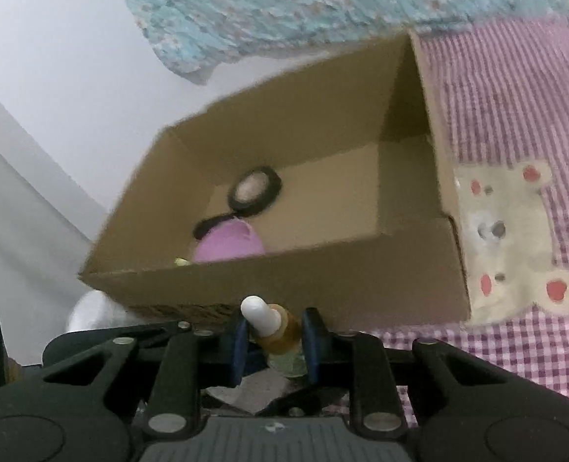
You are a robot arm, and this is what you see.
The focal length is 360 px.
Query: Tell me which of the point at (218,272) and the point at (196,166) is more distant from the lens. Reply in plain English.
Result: The point at (196,166), by depth.
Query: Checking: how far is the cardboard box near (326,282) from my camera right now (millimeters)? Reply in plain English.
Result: Roughly 201 mm.
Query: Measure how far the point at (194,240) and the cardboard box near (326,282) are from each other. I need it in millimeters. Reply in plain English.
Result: I'd say 265 mm.
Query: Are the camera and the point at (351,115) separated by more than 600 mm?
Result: No
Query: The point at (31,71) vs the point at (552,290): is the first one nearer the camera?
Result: No
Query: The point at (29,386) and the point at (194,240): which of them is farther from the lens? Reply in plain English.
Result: The point at (194,240) is more distant.
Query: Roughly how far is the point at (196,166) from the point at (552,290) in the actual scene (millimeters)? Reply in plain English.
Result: Close to 401 mm.
